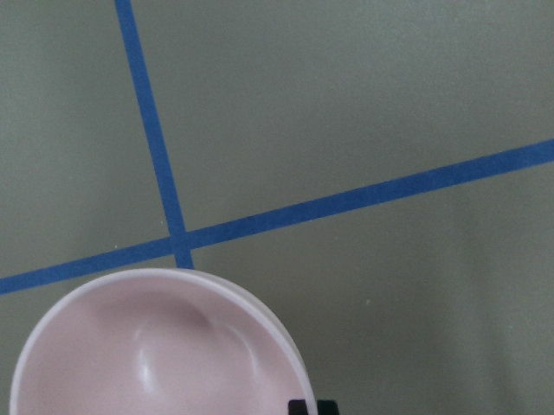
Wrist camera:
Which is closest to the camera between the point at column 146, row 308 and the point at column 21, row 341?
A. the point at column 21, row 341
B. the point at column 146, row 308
B

